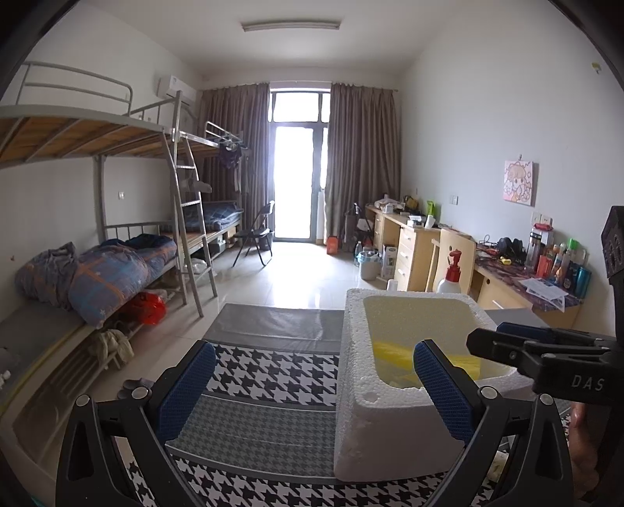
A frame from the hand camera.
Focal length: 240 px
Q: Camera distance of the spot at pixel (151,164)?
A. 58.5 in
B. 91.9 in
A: B.
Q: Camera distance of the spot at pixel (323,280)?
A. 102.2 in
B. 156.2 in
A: A.
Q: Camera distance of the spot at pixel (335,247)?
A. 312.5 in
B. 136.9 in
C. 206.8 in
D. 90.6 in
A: B.
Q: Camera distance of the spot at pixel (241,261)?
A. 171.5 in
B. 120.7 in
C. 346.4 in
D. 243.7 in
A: B.
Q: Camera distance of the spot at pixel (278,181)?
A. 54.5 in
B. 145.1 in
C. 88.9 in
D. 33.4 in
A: B.
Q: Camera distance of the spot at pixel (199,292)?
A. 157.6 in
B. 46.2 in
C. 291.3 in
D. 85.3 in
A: D.
